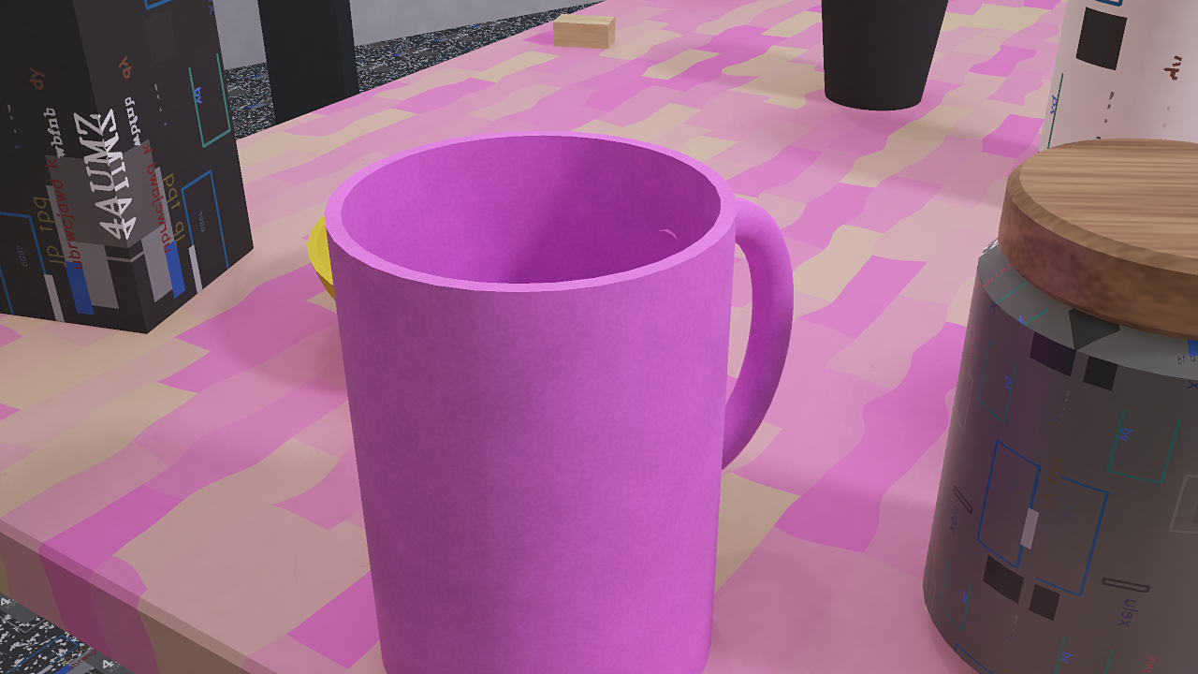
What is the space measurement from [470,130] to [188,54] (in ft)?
0.636

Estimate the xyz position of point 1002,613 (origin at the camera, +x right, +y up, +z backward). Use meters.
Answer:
(0.083, -0.057, -0.237)

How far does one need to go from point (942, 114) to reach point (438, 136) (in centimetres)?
25.6

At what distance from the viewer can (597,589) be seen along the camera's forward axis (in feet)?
0.713

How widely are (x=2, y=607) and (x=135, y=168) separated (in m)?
1.231

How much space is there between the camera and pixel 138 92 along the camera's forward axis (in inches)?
14.61

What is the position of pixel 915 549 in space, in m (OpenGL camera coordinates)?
(0.081, -0.054, -0.293)

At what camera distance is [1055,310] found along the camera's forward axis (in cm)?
21.0

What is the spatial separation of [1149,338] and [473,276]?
0.139 meters

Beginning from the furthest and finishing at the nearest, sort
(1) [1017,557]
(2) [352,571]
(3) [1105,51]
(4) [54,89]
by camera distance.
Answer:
1. (3) [1105,51]
2. (4) [54,89]
3. (2) [352,571]
4. (1) [1017,557]

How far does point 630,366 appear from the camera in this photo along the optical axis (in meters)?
0.196

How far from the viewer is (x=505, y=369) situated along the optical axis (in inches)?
7.54

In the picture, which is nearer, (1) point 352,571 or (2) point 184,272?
(1) point 352,571

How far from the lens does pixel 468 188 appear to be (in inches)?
9.88

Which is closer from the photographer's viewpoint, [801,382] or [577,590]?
[577,590]

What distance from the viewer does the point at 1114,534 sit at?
214mm

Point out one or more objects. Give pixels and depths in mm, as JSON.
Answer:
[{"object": "block", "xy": [584, 31], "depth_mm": 698}]

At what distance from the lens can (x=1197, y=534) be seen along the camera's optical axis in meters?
0.210
